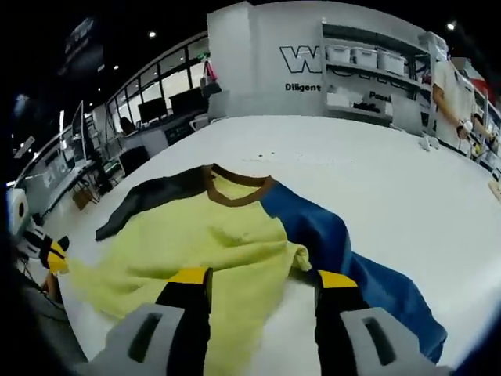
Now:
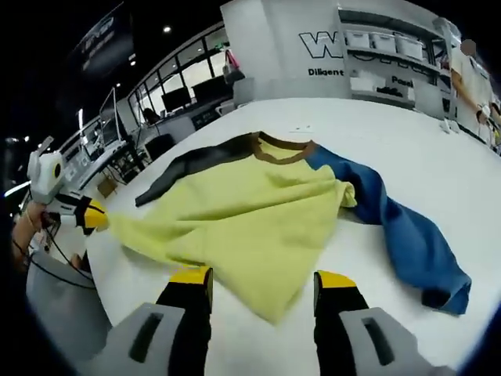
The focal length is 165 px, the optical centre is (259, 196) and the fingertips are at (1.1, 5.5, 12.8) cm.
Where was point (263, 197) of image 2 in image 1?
[210, 254]
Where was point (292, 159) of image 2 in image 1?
[246, 200]
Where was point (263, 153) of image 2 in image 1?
[216, 190]
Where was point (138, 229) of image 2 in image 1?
[92, 278]
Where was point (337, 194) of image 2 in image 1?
[285, 261]
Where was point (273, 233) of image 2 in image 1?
[218, 302]
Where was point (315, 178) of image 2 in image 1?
[261, 237]
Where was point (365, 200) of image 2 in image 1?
[324, 256]
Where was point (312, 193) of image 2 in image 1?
[258, 257]
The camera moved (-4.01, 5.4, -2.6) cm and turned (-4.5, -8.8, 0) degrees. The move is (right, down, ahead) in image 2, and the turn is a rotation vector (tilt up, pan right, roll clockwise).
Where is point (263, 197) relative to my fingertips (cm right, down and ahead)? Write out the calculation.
Match in image 1: (210, 254)
Lens distortion: too large to triangulate
Depth ≈ 20.5 cm
Right of the camera = (x - centre x) · depth / focal length = (263 - 259) · 20.5 / 165 = 0.5 cm
Down from the camera = (y - centre y) · depth / focal length = (197 - 196) · 20.5 / 165 = 0.1 cm
From the fingertips = (right, down, depth) - fingertips = (0.5, 0.1, 20.5) - (1.1, 5.5, 12.8) = (-0.6, -5.4, 7.7) cm
If I closed now, would that point be between the fingertips? no
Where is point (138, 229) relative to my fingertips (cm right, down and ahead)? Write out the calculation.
Match in image 1: (92, 278)
Lens distortion: too large to triangulate
Depth ≈ 20.2 cm
Right of the camera ≈ -18.9 cm
Down from the camera ≈ 5.1 cm
From the fingertips = (right, down, depth) - fingertips = (-18.9, 5.1, 20.2) - (1.1, 5.5, 12.8) = (-20.0, -0.4, 7.4) cm
If I closed now, would that point be between the fingertips? no
